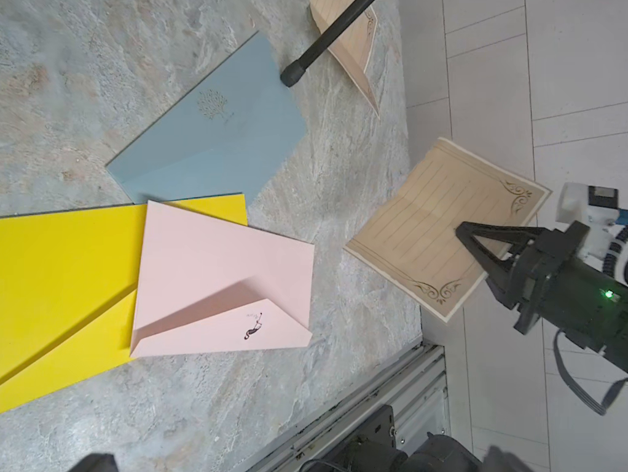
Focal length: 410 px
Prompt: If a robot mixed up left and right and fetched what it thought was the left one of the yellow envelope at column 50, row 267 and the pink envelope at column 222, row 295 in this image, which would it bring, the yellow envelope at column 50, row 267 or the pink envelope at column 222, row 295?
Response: The pink envelope

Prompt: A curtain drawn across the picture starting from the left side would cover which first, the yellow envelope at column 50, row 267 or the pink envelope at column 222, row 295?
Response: The yellow envelope

